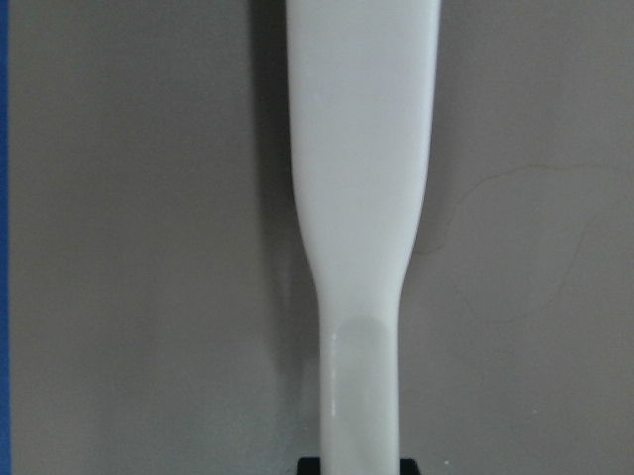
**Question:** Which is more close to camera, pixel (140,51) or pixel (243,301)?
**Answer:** pixel (140,51)

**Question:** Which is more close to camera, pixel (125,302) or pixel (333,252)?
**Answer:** pixel (333,252)

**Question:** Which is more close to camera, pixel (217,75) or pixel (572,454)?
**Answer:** pixel (217,75)

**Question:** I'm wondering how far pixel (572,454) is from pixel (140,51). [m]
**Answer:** 0.27 metres

